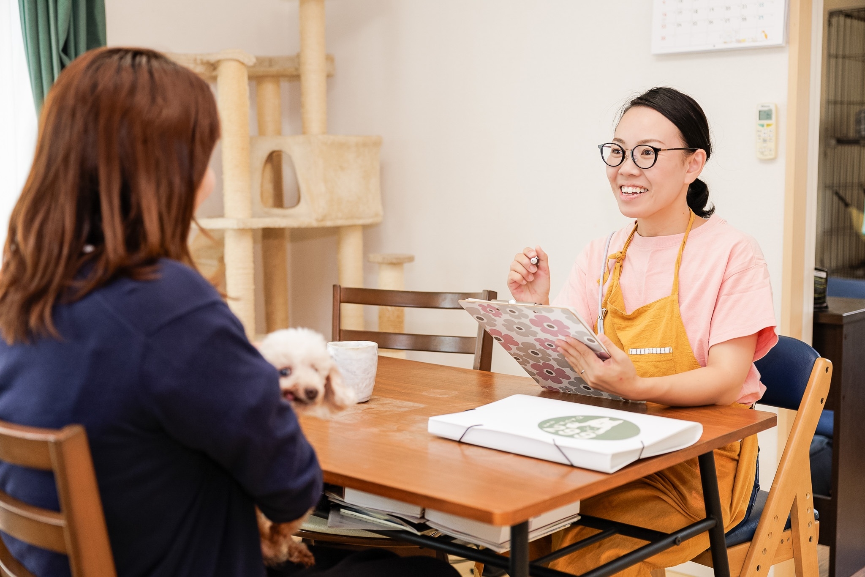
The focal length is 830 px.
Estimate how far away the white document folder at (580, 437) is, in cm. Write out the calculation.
Opposite edges: (439, 415), (671, 451)
Physical size ≈ 31.0 cm
Size in the image = √((671 − 439)² + (451 − 415)²) = 235 px
Depth = focal length × physical size / size in the image = 830 × 31.0 / 235 = 109.5 cm
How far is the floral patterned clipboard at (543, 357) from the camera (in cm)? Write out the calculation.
Opposite edges: (459, 301), (621, 398)
Physical size ≈ 30.6 cm
Size in the image = √((621 − 459)² + (398 − 301)²) = 189 px
Depth = focal length × physical size / size in the image = 830 × 30.6 / 189 = 134.4 cm
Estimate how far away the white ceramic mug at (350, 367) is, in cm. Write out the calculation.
Opposite edges: (358, 341), (358, 402)
Physical size ≈ 10.2 cm
Size in the image = 402 − 341 = 61 px
Depth = focal length × physical size / size in the image = 830 × 10.2 / 61 = 138.8 cm
